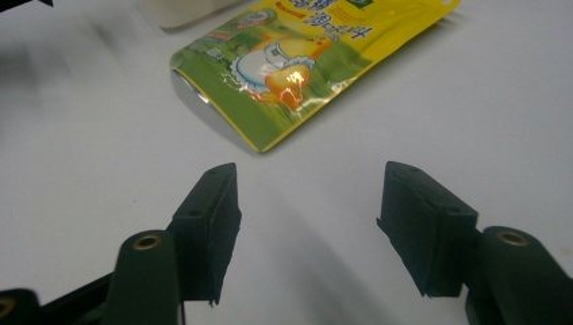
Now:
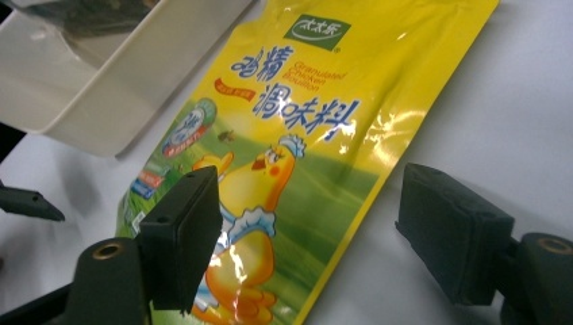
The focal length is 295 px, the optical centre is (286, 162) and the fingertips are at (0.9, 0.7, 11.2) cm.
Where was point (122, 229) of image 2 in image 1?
[195, 57]
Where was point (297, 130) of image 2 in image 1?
[334, 33]
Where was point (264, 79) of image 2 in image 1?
[314, 9]
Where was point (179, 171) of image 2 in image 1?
[248, 34]
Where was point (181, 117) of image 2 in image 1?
[247, 13]
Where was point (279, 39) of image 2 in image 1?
out of view
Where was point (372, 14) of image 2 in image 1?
[387, 1]
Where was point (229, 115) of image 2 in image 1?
[285, 20]
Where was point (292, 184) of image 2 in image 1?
[328, 51]
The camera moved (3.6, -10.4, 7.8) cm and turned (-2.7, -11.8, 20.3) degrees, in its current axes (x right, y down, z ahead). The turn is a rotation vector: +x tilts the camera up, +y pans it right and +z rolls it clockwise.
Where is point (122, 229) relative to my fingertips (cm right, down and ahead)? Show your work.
Same point in image 1: (195, 57)
Lens distortion: small
Corrected for the turn = (195, 57) rotated by (2.7, 11.8, -20.3) degrees = (225, 74)
Parallax in y = 74 - 229 = -155 px
Pixels from centre = 74 - 162 = -88 px
Depth = (focal length · move down - pixels from centre · move ahead) / parallax = (295 · (-10.4) - (-88) · 7.8) / (-155) = (-3068 - (-686.4)) / (-155) = -2381.6 / (-155) = 15.4 cm
Right of the camera = (x - centre x) · depth / focal length = (122 - 286) · 15.4 / 295 = -8.6 cm
Down from the camera = (y - centre y) · depth / focal length = (229 - 162) · 15.4 / 295 = 3.5 cm
From the fingertips = (right, down, depth) - fingertips = (-8.6, 3.5, 15.4) - (0.9, 0.7, 11.2) = (-9.5, 2.8, 4.2) cm
Between the fingers? no
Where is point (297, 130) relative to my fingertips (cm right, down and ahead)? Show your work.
Same point in image 1: (334, 33)
Lens distortion: small
Corrected for the turn = (334, 33) rotated by (2.7, 11.8, -20.3) degrees = (345, -10)
Parallax in y = -10 - 130 = -140 px
Pixels from centre = -10 - 162 = -172 px
Depth = (focal length · move down - pixels from centre · move ahead) / parallax = (295 · (-10.4) - (-172) · 7.8) / (-140) = (-3068 - (-1341.6)) / (-140) = -1726.4 / (-140) = 12.3 cm
Right of the camera = (x - centre x) · depth / focal length = (297 - 286) · 12.3 / 295 = 0.5 cm
Down from the camera = (y - centre y) · depth / focal length = (130 - 162) · 12.3 / 295 = -1.3 cm
From the fingertips = (right, down, depth) - fingertips = (0.5, -1.3, 12.3) - (0.9, 0.7, 11.2) = (-0.4, -2.0, 1.1) cm
Between the fingers? no
